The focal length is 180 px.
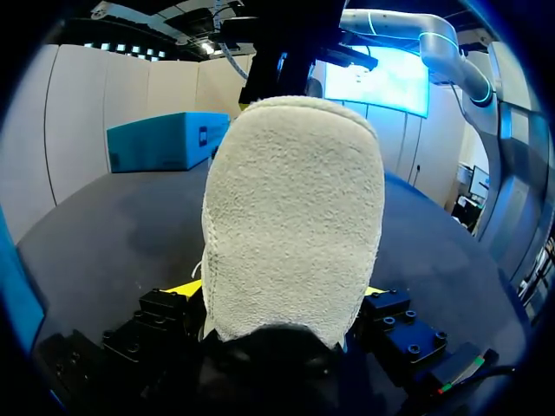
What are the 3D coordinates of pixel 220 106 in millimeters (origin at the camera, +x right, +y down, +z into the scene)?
(-753, -1447, 2121)

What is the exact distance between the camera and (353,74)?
128.8 cm

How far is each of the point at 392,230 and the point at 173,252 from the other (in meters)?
0.274

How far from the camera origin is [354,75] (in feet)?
4.225

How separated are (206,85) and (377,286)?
9.358 feet

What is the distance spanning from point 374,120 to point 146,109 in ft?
9.265

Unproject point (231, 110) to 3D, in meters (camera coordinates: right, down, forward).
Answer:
(-0.598, -1.357, 2.127)

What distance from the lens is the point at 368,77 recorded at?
1.202 m

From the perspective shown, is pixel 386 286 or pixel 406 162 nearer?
pixel 386 286

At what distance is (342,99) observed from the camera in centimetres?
148.6

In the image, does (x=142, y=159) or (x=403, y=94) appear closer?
(x=142, y=159)

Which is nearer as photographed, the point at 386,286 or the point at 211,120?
the point at 386,286

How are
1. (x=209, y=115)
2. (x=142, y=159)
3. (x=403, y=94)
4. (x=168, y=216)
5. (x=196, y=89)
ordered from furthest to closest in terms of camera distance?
1. (x=196, y=89)
2. (x=403, y=94)
3. (x=209, y=115)
4. (x=142, y=159)
5. (x=168, y=216)

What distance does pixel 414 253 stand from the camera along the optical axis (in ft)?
0.582

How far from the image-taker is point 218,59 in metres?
1.808

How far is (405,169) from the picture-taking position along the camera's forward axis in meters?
1.901

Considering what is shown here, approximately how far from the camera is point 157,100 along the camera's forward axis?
68.34 inches

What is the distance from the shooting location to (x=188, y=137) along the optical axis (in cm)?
36.6

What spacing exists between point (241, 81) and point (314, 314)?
8.501 ft

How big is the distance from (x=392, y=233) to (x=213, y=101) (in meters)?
2.660

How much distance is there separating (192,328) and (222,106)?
103.60 inches

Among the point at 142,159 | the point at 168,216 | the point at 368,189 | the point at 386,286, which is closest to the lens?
the point at 368,189

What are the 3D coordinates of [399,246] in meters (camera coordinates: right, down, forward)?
(0.155, 0.043, 0.190)
